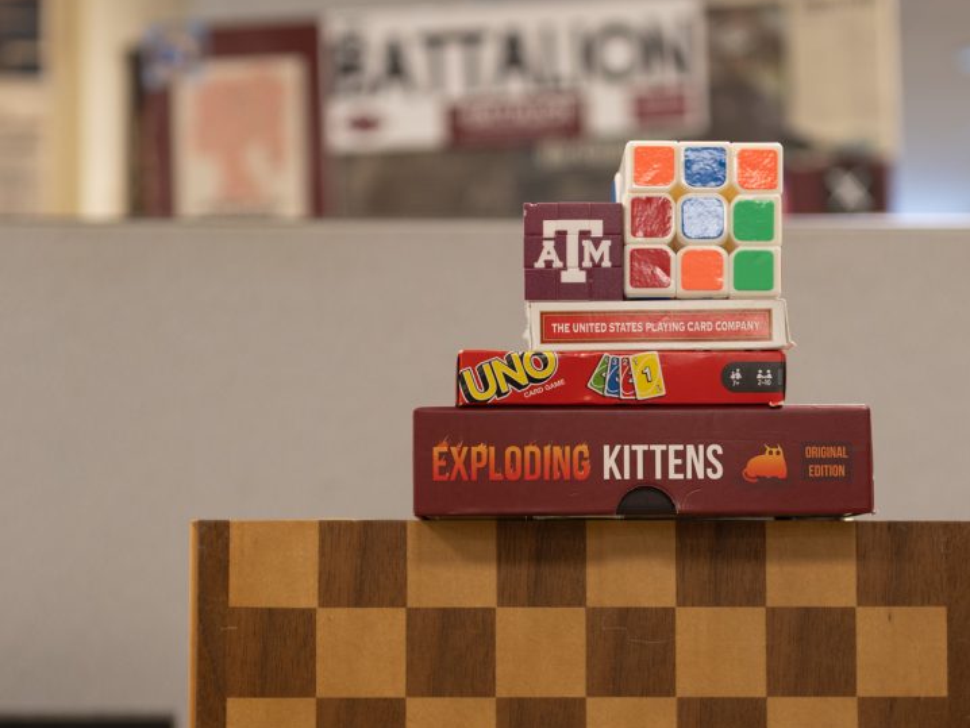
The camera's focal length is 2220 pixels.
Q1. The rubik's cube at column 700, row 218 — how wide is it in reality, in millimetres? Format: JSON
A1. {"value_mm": 57}

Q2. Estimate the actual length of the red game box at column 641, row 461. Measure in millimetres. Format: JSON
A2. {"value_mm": 157}

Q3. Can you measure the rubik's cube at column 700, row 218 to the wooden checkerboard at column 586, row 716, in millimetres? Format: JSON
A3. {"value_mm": 181}

